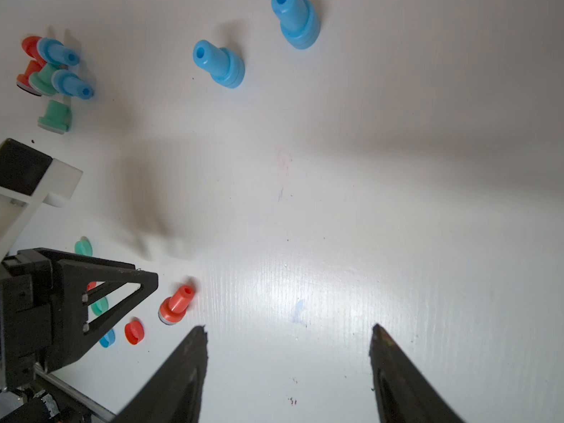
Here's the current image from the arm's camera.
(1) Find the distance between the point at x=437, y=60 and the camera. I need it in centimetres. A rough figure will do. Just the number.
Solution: 15
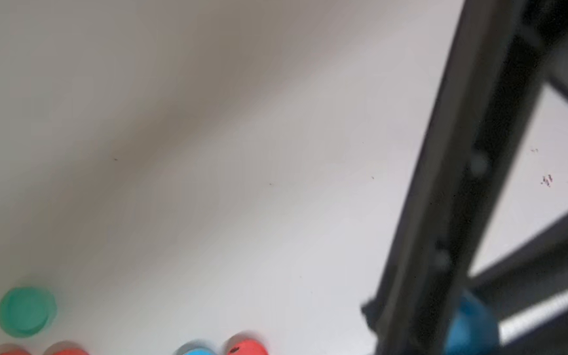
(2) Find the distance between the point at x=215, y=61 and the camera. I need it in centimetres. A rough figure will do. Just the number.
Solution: 28
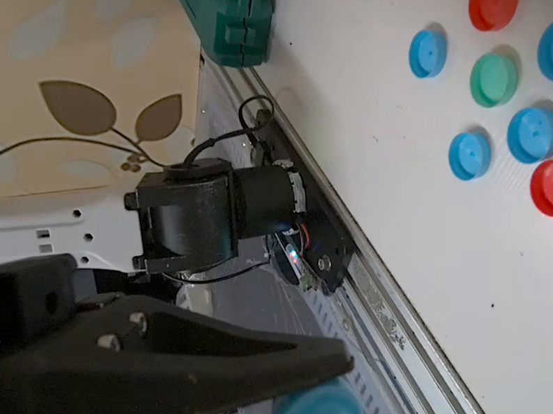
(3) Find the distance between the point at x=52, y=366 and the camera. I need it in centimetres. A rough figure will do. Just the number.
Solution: 12
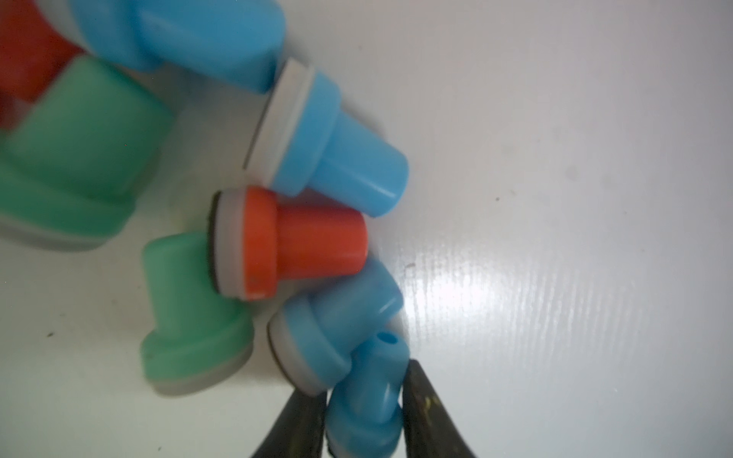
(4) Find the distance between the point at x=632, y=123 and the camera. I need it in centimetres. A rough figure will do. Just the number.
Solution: 8
